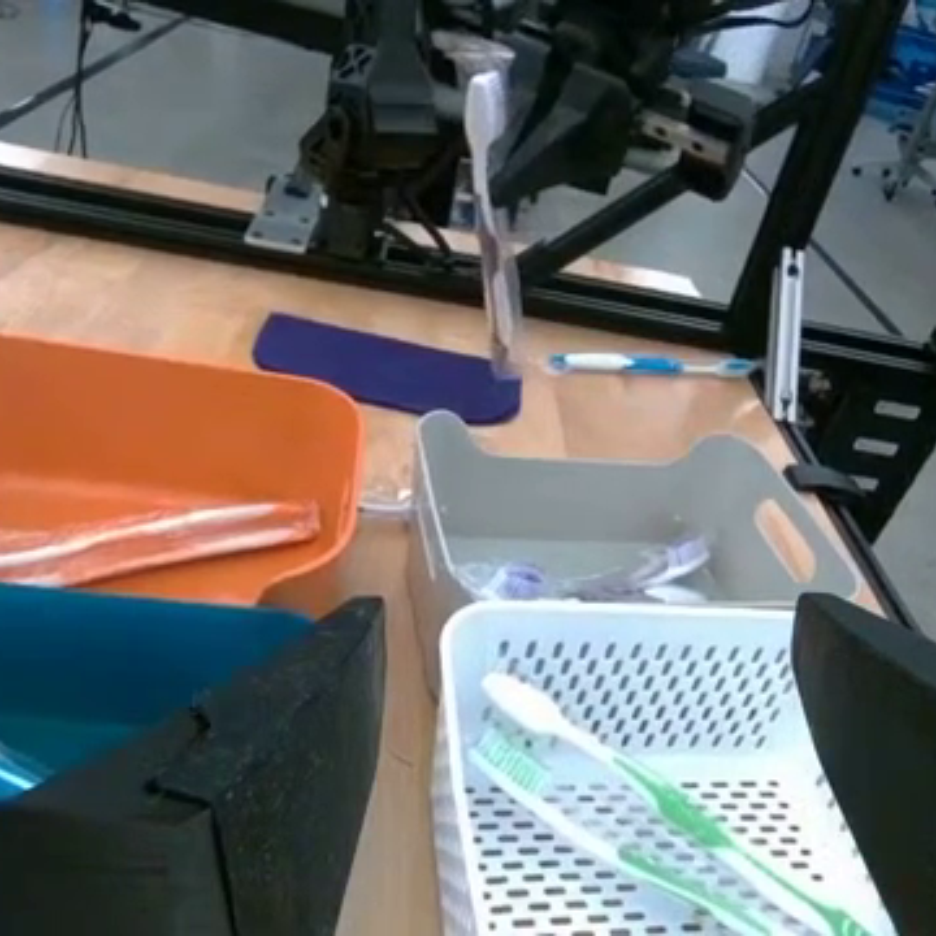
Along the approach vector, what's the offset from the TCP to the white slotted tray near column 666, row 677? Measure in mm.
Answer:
187 millimeters
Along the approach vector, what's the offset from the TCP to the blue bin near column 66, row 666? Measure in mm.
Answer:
168 millimeters
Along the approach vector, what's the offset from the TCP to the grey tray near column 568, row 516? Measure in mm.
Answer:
343 millimeters
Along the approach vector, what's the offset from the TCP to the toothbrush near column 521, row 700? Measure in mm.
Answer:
163 millimeters
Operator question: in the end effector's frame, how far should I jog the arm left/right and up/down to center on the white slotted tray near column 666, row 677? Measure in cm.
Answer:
right 5.1 centimeters; down 13.1 centimeters
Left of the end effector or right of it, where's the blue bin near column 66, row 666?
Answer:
left
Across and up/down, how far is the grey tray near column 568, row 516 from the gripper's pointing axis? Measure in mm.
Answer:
right 22 millimeters; down 127 millimeters
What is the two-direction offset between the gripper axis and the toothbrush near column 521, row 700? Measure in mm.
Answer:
left 6 millimeters; down 125 millimeters
